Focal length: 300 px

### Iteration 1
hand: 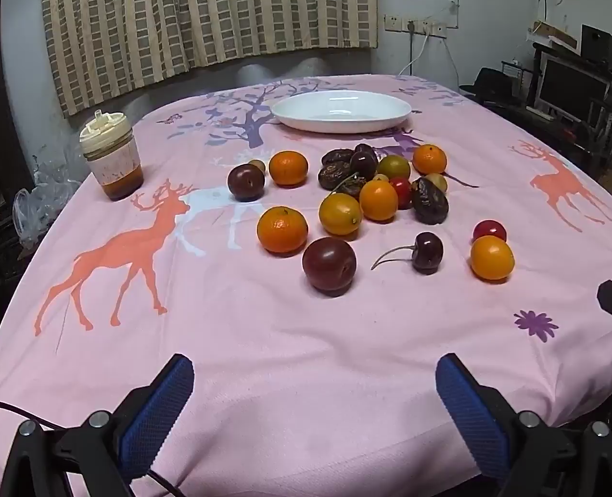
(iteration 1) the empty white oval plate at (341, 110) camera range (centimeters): 55.6
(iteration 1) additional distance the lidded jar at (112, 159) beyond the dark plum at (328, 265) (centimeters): 13.5

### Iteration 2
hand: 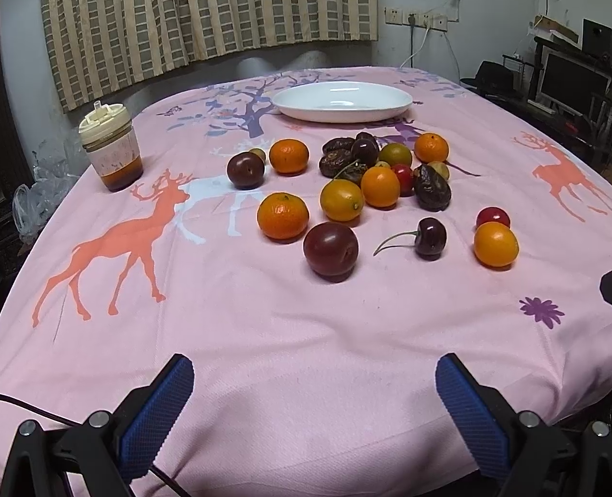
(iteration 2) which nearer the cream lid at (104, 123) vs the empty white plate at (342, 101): cream lid
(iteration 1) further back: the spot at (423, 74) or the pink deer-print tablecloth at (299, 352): spot at (423, 74)

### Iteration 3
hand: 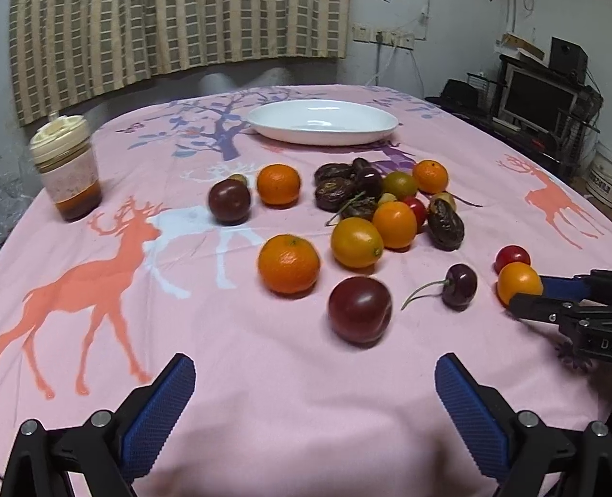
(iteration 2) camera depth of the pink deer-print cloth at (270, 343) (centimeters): 16.9
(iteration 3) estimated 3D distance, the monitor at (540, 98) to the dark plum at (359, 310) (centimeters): 169.6

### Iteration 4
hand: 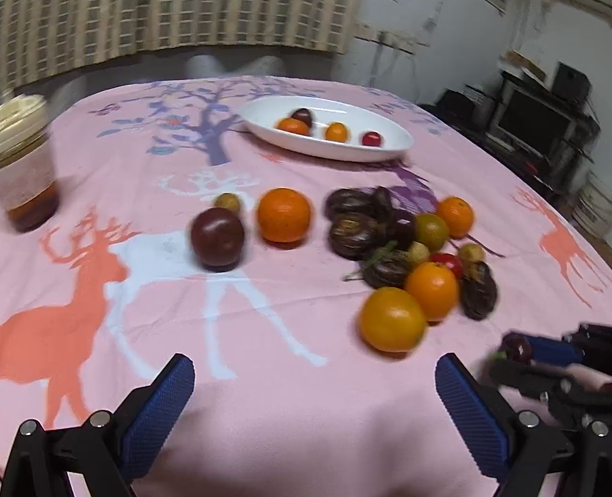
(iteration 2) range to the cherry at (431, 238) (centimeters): 20.7
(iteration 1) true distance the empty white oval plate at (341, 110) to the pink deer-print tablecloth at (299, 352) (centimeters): 52.3
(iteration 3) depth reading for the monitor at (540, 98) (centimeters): 103.1
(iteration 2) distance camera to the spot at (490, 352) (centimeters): 13.8
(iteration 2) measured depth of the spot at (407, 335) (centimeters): 16.2
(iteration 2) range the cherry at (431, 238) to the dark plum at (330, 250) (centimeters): 7.8
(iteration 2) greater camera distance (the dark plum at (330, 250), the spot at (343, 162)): spot at (343, 162)
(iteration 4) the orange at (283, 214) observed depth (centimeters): 20.9
